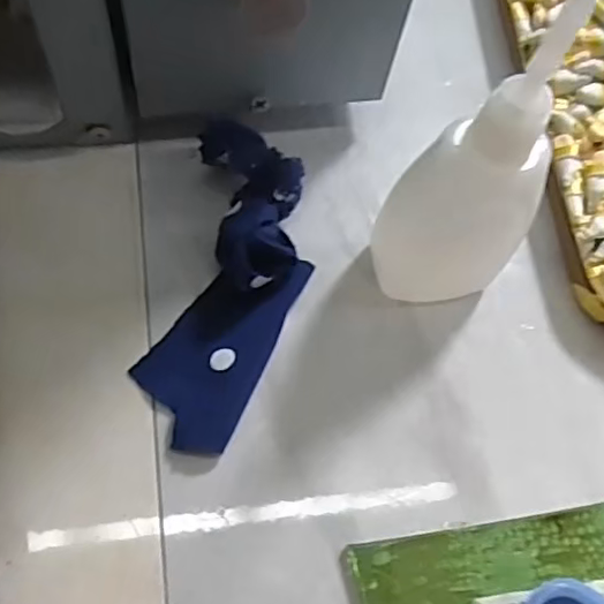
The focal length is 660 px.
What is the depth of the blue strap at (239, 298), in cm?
21.0
